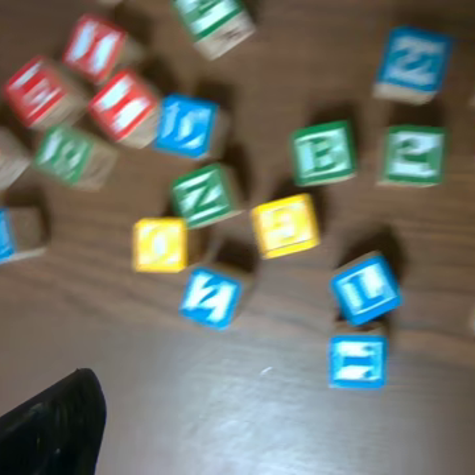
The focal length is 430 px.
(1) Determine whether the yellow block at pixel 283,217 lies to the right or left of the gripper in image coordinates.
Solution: Left.
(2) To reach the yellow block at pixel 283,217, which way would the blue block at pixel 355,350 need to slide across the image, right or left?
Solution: Left.
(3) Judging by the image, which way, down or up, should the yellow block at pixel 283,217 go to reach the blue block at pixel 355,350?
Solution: Down.
